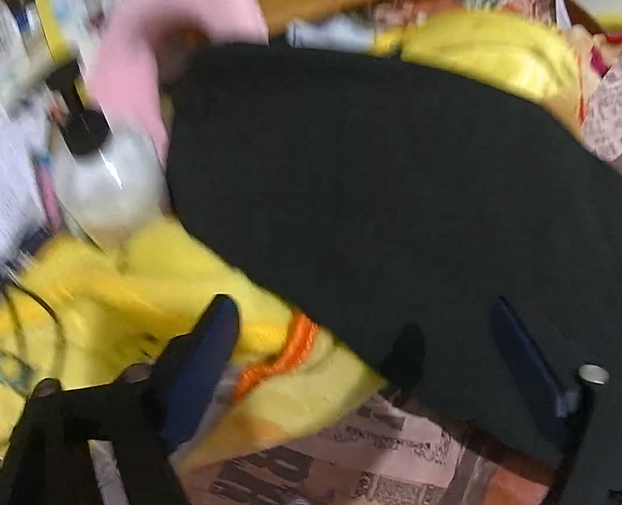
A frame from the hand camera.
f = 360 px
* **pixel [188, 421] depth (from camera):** 7.7cm.
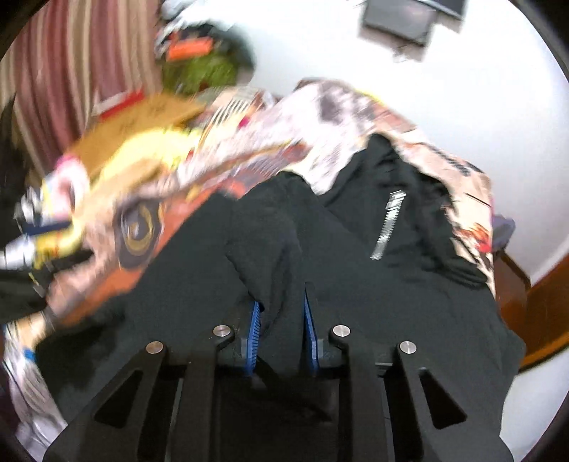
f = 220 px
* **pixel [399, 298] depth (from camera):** 20.4cm.
